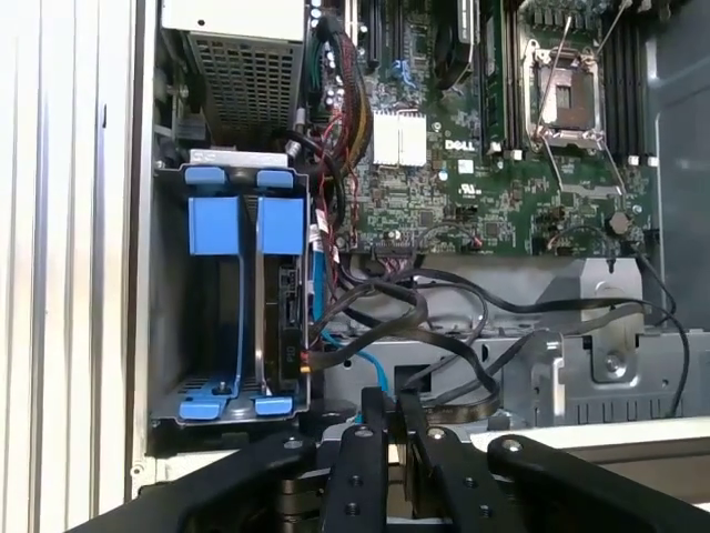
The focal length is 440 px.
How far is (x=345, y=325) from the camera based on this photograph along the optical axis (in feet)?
1.149

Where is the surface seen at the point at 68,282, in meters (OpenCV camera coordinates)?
(-0.214, 0.008, 0.325)

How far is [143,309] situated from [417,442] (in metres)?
0.128

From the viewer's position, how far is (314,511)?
0.104 m

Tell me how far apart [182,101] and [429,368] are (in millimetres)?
203

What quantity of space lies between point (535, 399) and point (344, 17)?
0.314 metres

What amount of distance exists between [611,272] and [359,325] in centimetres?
18.6

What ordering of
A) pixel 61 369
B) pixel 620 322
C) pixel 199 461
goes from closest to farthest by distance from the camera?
pixel 199 461, pixel 620 322, pixel 61 369

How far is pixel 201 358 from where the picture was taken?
315mm

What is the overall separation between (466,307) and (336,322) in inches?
4.46

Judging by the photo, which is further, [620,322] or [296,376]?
[620,322]

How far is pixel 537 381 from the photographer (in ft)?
0.795

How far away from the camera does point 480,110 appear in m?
0.375

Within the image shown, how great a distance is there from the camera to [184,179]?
203mm

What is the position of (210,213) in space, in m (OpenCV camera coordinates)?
(-0.065, -0.027, 0.199)

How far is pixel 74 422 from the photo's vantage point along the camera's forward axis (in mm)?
320

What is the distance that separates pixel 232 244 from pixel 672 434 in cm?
23.6

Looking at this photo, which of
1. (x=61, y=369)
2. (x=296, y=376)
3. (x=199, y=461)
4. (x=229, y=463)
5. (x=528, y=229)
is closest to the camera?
(x=229, y=463)

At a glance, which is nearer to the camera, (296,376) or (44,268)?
(296,376)

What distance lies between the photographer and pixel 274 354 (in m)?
0.206

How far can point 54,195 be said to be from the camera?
327 millimetres

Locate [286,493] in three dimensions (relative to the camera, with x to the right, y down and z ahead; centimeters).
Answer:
(-1.6, 5.2, 10.2)
